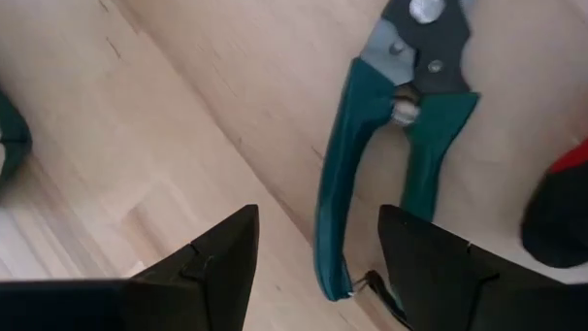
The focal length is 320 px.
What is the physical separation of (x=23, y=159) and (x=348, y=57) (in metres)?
0.21

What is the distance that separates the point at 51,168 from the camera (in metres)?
0.19

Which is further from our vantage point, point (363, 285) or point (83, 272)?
point (83, 272)

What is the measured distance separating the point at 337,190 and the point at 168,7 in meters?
0.12

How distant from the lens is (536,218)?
4.38 inches

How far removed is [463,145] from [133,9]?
173 mm

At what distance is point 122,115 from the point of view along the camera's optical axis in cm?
17.3

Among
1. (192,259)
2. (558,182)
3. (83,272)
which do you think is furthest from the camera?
(83,272)

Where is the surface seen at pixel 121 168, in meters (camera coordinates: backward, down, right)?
(-0.178, 0.002, -0.098)

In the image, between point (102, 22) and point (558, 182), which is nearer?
point (558, 182)

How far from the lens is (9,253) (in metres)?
0.22

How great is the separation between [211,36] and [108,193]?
10.9cm

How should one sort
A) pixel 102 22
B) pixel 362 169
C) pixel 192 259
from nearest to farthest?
pixel 192 259, pixel 362 169, pixel 102 22

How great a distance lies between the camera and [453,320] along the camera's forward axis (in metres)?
0.07

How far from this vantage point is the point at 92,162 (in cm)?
18.4

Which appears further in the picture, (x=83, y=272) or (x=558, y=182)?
(x=83, y=272)

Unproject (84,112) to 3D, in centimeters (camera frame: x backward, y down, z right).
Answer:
(-18.1, -3.1, -12.2)

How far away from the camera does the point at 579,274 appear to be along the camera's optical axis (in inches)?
4.77

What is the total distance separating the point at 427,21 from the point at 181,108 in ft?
0.39

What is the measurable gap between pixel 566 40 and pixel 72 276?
284mm

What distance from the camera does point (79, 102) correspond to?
18.1 cm

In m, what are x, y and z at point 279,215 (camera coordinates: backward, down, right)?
(-0.154, 0.024, -0.007)

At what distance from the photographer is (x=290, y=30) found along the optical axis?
5.56 inches
